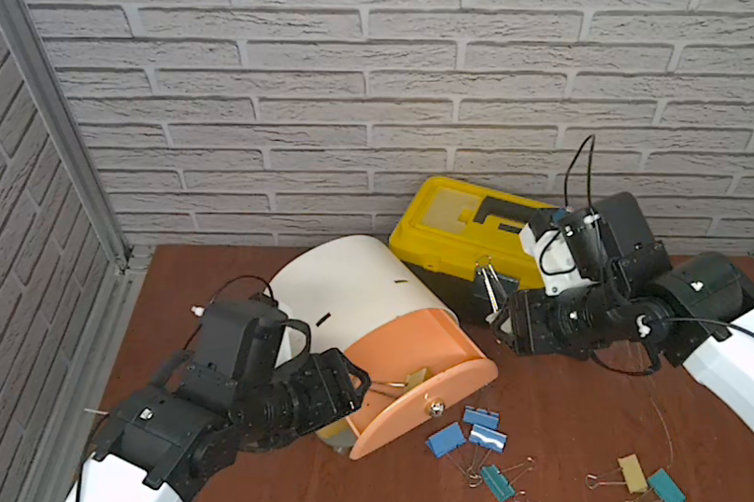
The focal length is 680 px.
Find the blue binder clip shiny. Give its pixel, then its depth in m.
(490, 439), 0.975 m
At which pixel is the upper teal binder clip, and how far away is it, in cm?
(497, 481), 94.0 cm
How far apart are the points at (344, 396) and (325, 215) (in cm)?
63.0
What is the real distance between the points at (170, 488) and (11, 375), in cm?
60.9
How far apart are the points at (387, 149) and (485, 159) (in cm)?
16.4
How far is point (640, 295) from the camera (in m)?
0.530
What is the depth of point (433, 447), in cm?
97.5
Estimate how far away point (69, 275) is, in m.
1.103
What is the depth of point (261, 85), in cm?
101.4
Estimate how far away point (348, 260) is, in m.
0.905
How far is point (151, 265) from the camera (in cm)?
121.7
